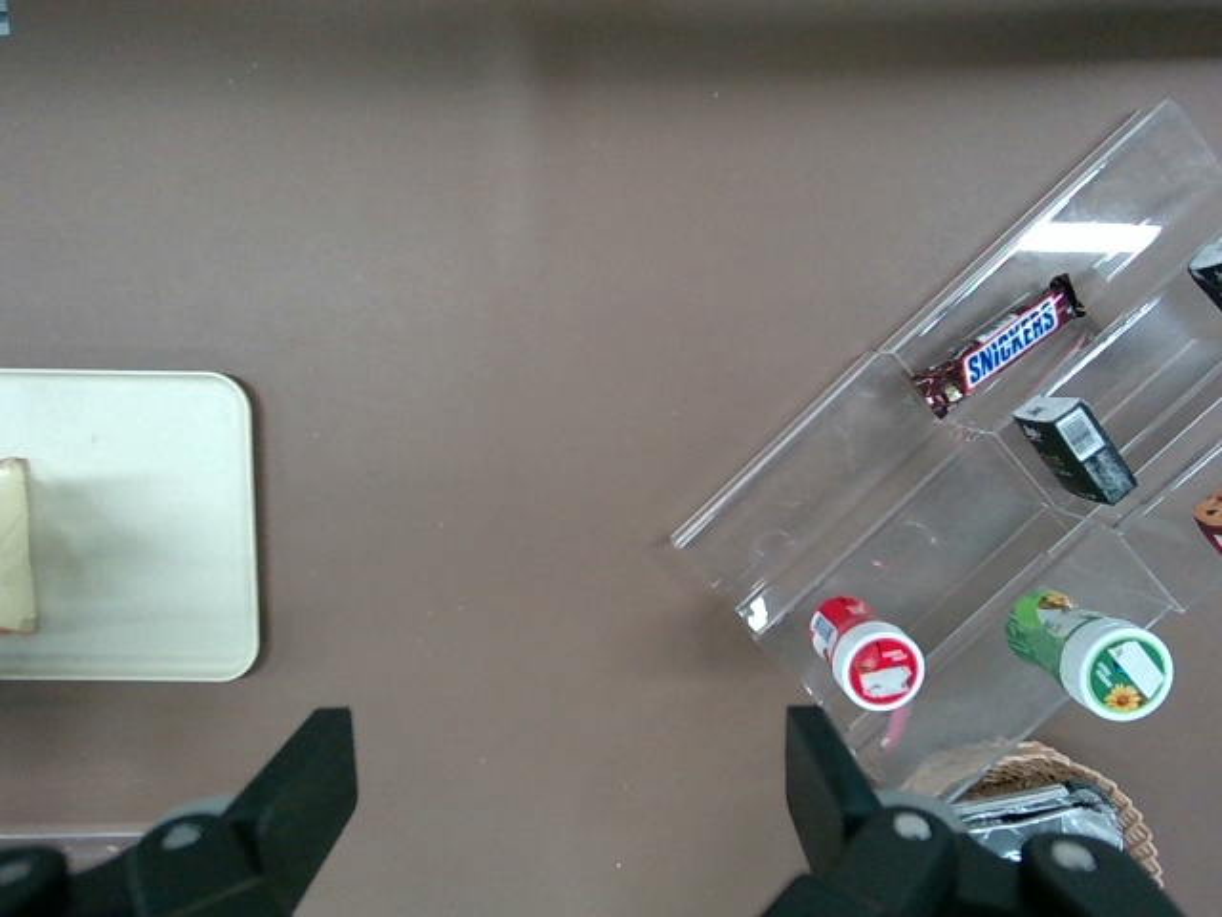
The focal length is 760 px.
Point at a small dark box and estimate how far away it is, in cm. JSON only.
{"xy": [1070, 449], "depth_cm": 47.3}
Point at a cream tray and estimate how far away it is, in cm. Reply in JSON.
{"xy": [174, 518], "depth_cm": 61.7}
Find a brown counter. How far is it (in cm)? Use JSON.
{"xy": [480, 287], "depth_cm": 60.1}
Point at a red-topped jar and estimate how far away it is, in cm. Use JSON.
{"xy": [869, 656], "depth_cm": 43.9}
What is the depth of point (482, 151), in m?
0.590
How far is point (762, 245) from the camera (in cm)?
60.0
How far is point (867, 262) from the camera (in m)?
0.603
